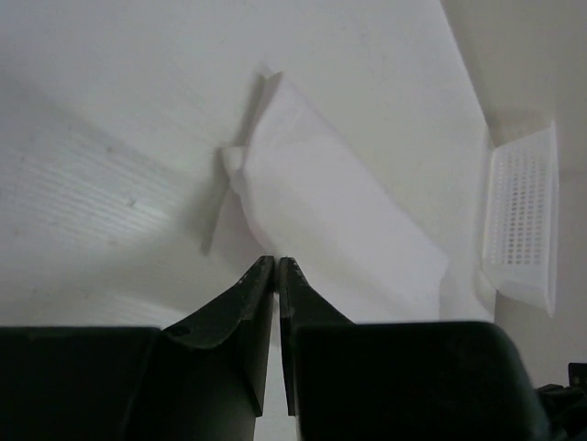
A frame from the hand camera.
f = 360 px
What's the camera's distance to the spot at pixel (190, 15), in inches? Looks like 7.6 inches.
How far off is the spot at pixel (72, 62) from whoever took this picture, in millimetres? 150 millimetres, roughly.
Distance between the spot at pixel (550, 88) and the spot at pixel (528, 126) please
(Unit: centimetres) Looks like 11.2 centimetres.
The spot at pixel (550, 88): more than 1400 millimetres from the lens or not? No.
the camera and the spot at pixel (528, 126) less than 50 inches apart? Yes.
